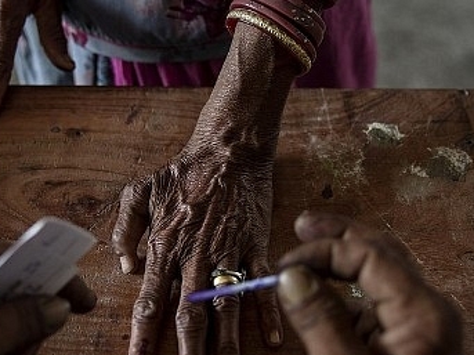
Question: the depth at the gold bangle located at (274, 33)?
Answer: Roughly 0.687 meters

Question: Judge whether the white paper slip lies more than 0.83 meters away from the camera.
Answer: No

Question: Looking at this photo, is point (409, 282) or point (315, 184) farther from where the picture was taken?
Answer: Point (315, 184)

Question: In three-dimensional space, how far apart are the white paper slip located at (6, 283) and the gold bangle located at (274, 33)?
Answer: Roughly 0.284 meters

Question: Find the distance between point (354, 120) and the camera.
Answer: Roughly 0.732 meters

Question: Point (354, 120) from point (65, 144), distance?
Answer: Roughly 0.210 meters

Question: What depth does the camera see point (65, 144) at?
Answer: Roughly 0.721 meters

